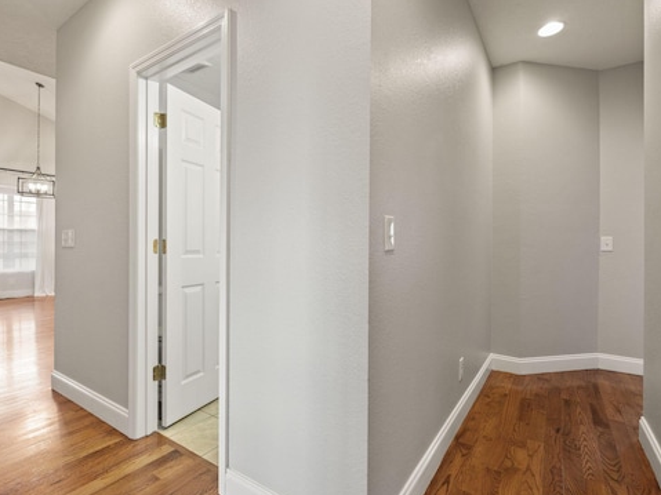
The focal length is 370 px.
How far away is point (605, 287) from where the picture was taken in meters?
3.26

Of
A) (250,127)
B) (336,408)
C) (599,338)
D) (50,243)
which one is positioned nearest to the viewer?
(336,408)

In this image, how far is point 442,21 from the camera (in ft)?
6.13

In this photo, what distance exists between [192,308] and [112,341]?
0.48 meters

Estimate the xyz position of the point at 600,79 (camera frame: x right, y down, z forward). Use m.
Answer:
(2.38, -1.49, 3.26)

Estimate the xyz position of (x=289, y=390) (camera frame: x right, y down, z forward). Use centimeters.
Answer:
(-16, 54, 138)

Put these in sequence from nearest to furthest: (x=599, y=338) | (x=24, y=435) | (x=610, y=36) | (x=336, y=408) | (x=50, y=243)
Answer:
1. (x=336, y=408)
2. (x=24, y=435)
3. (x=610, y=36)
4. (x=599, y=338)
5. (x=50, y=243)

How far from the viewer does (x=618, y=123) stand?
3199 mm

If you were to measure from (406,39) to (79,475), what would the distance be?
2.42 m

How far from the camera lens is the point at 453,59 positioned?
81.5 inches

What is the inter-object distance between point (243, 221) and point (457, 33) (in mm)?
1693

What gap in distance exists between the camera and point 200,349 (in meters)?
2.40

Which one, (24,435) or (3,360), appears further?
(3,360)

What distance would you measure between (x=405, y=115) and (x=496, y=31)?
183 cm

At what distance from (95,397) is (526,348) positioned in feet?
10.6

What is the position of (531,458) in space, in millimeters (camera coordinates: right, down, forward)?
(1035, 1085, 1911)

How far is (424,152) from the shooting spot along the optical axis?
5.42ft

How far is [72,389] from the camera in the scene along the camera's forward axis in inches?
97.5

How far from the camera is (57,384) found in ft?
8.62

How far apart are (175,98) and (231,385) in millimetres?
1691

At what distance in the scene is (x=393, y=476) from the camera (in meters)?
1.38

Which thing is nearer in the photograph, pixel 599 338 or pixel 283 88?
pixel 283 88

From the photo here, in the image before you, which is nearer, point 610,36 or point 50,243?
point 610,36
